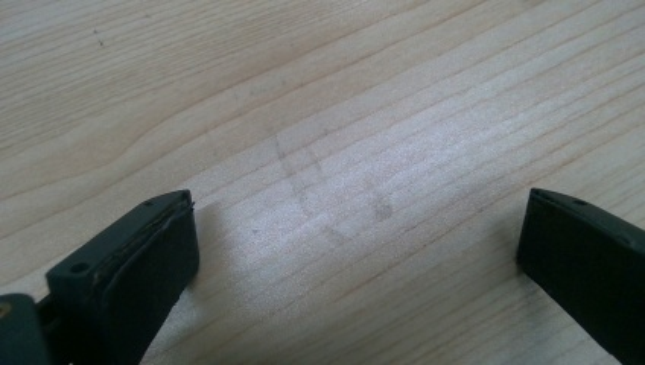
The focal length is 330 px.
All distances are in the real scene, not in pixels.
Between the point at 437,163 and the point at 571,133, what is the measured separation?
0.152 ft

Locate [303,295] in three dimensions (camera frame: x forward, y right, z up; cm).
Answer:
(9.6, -0.6, -3.3)

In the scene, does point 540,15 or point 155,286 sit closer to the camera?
point 155,286

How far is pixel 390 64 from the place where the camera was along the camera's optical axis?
0.116 metres

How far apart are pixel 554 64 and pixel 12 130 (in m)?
0.188

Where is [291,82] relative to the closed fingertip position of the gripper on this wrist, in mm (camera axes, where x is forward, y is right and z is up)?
(1, -21, 42)

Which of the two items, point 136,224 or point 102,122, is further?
point 102,122

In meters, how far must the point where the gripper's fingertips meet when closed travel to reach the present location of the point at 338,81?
0.043

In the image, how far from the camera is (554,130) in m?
0.108

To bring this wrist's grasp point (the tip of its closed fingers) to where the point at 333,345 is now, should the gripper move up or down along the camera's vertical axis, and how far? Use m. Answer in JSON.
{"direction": "down", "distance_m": 0.039}

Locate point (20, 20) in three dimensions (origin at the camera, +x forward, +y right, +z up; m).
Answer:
(0.123, -0.113, 0.060)

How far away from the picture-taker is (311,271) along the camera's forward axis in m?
0.098

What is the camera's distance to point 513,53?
0.382 feet

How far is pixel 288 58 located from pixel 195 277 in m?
0.079

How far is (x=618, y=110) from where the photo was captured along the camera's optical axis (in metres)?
0.110

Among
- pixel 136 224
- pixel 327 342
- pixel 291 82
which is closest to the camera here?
pixel 136 224

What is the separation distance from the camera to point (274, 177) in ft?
0.347

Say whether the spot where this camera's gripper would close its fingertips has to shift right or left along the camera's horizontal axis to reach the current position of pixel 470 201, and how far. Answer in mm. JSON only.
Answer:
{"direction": "right", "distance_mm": 37}

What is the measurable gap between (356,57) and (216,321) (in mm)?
97

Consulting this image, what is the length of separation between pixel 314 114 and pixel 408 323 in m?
0.071

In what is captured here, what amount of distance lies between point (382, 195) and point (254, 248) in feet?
0.140

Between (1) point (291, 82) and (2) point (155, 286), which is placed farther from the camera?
(1) point (291, 82)

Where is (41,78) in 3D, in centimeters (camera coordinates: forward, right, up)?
(11.6, -10.0, 3.7)

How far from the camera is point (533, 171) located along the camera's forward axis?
105 mm

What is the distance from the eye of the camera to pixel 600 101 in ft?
0.364

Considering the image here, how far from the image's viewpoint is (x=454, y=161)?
0.348ft

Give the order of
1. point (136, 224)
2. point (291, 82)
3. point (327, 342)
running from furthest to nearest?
point (291, 82) → point (327, 342) → point (136, 224)
